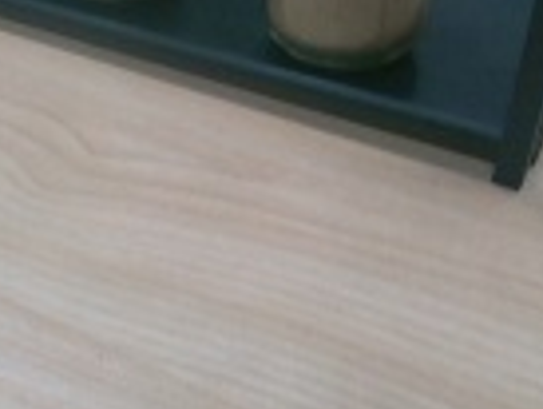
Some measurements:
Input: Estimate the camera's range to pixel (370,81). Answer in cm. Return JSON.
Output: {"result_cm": 35.0}
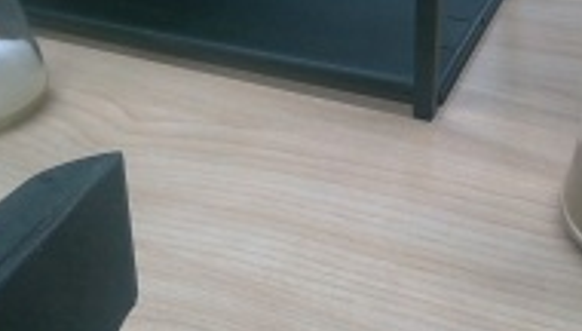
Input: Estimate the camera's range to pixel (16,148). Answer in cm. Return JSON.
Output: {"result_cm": 35.0}
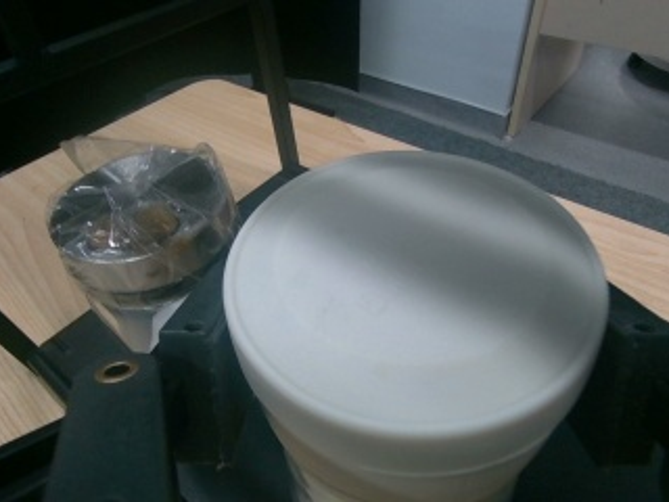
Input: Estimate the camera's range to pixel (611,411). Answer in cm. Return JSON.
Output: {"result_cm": 7.2}
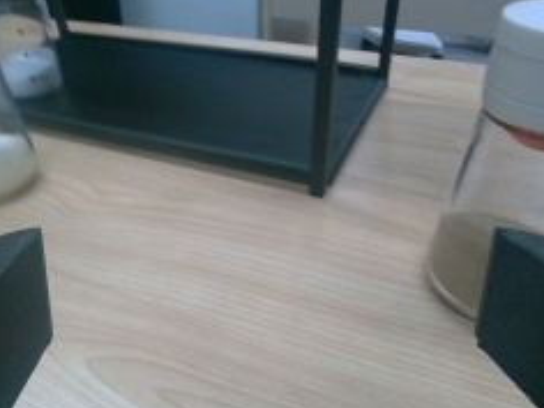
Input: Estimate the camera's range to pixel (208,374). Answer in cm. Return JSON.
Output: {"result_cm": 23.3}
